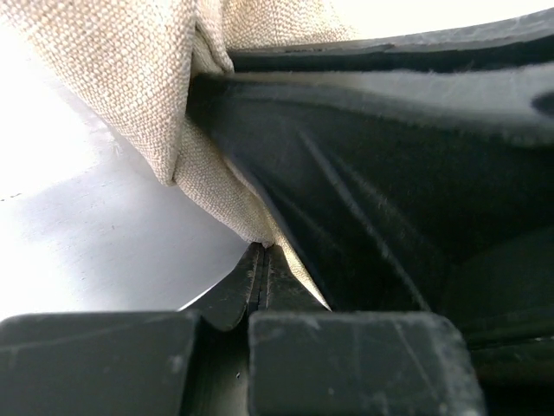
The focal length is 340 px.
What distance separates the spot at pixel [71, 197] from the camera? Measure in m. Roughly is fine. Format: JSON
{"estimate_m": 0.09}
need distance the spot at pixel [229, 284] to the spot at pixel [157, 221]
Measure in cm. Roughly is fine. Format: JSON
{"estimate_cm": 4}
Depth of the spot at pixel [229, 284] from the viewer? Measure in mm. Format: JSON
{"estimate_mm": 96}
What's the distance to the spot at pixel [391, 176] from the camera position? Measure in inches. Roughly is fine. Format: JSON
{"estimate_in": 3}
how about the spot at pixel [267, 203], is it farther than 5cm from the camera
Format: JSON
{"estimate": true}
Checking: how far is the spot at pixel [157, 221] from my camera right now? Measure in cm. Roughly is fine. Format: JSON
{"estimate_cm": 11}
